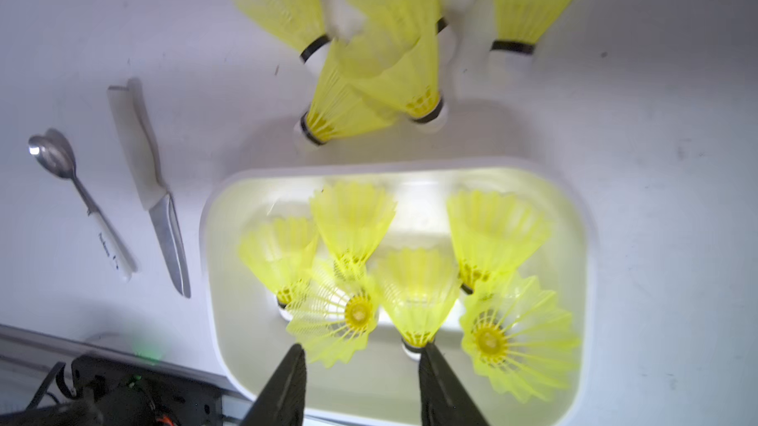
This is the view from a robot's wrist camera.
Query: Check whether the white-handled knife sits less than 120 mm away from the jaw tips. (Y/N)
Result: N.
Query: Estimate the left/right move needed to align the gripper with the shuttlecock @ (x=521, y=340). Roughly is fine.
Result: 105 mm right.
Query: Along the gripper's axis, how far is the spoon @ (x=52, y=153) ahead of the jaws? Roughly is fine.
Result: ~214 mm.
Query: What direction, left or right, puts the gripper in line with the spoon?
Result: Left.
Query: Tell me how much farther the gripper must advance to line up with the shuttlecock @ (x=521, y=340). Roughly is fine.
Result: ~62 mm.
